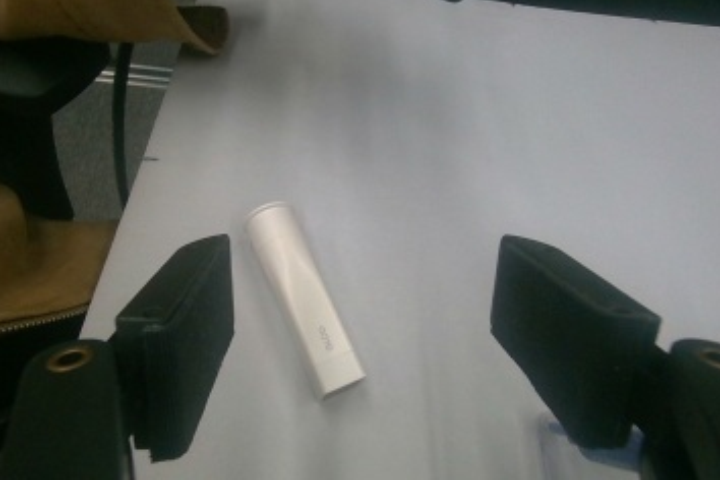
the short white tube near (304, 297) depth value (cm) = 19
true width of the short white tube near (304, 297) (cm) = 2
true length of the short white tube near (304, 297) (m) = 0.09
